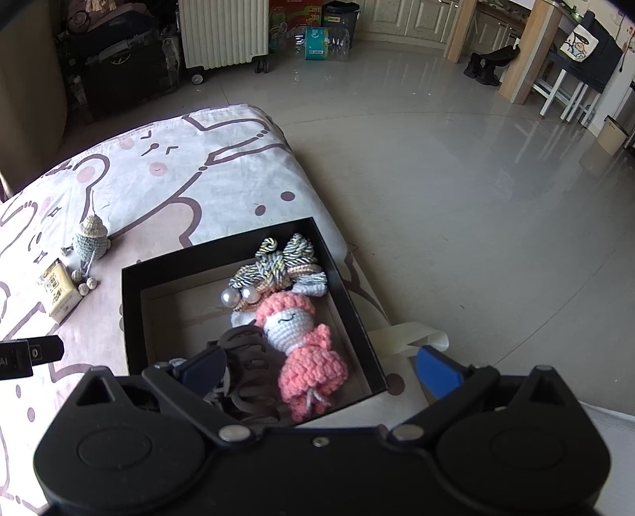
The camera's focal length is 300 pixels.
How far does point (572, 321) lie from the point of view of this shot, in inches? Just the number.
21.0

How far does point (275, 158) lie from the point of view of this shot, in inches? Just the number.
17.2

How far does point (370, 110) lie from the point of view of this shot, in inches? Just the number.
34.7

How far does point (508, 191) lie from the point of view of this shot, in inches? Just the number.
29.4

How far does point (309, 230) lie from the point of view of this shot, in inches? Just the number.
11.5

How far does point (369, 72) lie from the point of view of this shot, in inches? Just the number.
43.1

